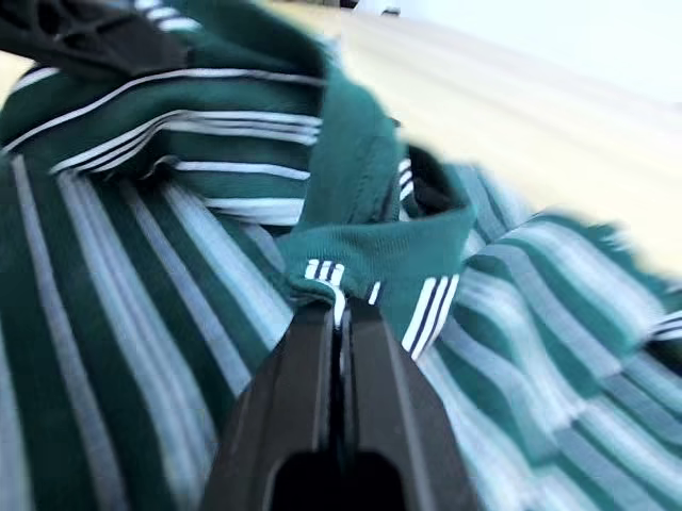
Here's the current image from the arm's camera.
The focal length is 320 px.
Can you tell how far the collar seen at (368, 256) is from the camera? ~10.3 cm
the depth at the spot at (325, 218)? ~11.7 cm
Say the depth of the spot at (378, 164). ~11.2 cm
